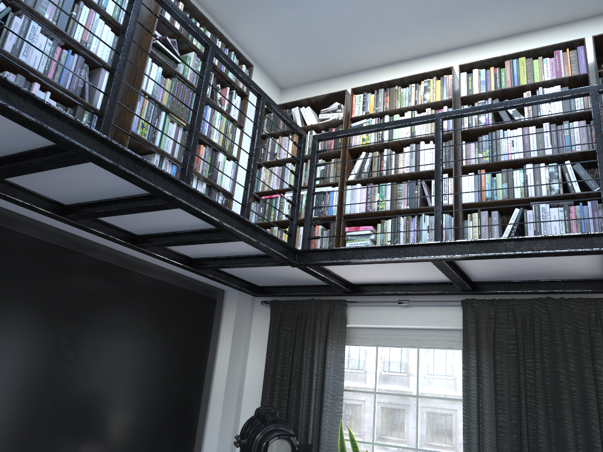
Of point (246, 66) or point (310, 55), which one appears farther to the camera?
point (310, 55)

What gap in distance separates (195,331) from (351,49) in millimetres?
2695

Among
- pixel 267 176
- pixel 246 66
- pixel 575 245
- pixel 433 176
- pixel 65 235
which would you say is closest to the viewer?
pixel 575 245

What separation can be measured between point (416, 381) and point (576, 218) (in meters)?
1.56

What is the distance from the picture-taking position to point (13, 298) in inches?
109

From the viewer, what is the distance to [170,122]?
11.2ft

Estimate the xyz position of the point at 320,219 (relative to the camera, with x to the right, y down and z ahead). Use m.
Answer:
(0.15, 0.11, 4.16)

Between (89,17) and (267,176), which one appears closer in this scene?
(89,17)

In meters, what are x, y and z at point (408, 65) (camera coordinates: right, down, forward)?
(0.95, -1.23, 4.59)

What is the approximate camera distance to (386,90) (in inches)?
168

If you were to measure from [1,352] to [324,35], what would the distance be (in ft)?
10.8

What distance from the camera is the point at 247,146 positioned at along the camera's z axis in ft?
15.1

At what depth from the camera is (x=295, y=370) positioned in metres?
3.93

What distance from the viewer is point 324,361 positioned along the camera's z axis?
152 inches

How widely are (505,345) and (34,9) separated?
3.31 meters

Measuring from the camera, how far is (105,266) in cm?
329

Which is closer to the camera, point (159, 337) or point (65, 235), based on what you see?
point (65, 235)

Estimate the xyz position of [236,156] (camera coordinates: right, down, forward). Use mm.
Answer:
(-496, -368, 3975)

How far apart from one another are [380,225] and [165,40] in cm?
196

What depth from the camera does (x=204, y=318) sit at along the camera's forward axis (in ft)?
13.4

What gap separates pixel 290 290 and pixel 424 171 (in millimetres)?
1453

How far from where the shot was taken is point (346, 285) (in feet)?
13.0

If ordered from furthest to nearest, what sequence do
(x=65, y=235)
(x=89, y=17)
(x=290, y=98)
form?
(x=290, y=98), (x=65, y=235), (x=89, y=17)
